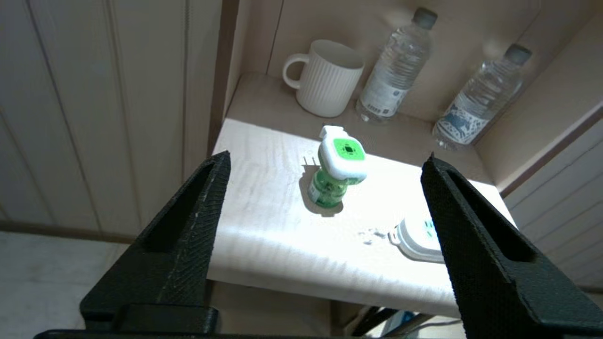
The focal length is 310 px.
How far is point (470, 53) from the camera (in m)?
0.509
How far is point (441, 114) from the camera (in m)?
0.597
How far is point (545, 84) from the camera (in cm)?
47.3
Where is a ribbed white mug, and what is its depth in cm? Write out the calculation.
Pixel: (325, 85)
Opposite edges: (286, 59), (353, 90)
Span in the image = √((353 − 286)² + (90 − 59)²) = 74 px
Actual span ≈ 11.3 cm
Depth = focal length × actual span ÷ span in the image = 310 × 11.3 ÷ 74 = 47.3 cm
